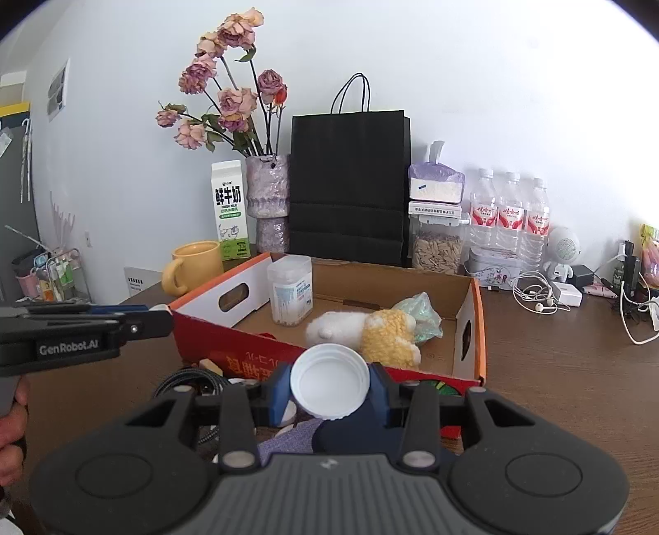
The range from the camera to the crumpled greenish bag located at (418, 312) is 0.342 m.
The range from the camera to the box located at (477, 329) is 0.274 m.
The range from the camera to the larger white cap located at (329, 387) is 0.123 m.
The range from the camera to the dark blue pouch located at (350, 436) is 0.193 m.
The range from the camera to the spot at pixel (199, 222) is 0.921 m.
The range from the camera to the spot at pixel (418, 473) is 0.053 m.
